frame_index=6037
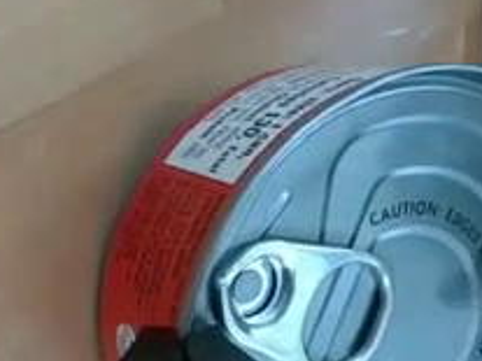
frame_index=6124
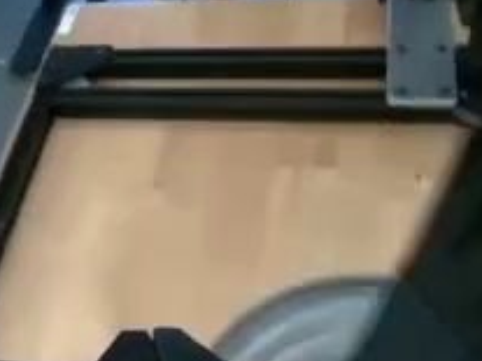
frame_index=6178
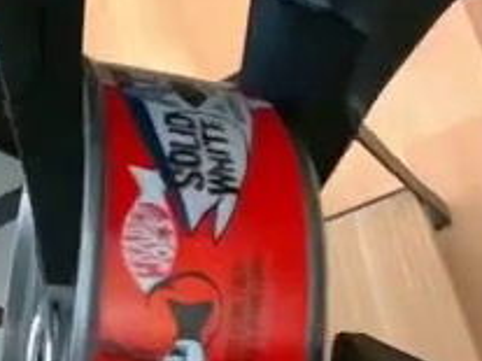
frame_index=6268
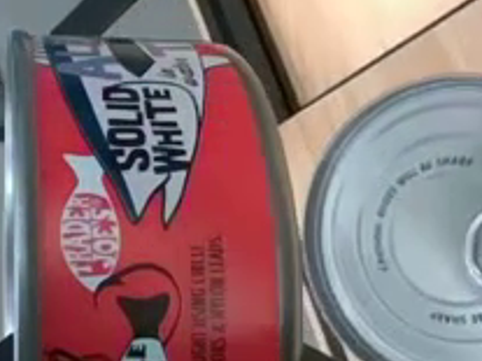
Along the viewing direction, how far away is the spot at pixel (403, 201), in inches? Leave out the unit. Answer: 8.6
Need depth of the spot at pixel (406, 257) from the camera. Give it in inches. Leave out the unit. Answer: 8.6
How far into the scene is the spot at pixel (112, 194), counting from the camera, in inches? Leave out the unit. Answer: 3.4
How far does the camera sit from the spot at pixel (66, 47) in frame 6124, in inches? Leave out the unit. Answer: 27.2
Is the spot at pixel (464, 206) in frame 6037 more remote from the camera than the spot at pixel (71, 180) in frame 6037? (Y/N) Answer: Y
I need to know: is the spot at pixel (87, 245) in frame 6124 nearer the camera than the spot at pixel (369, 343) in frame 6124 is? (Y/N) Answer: N
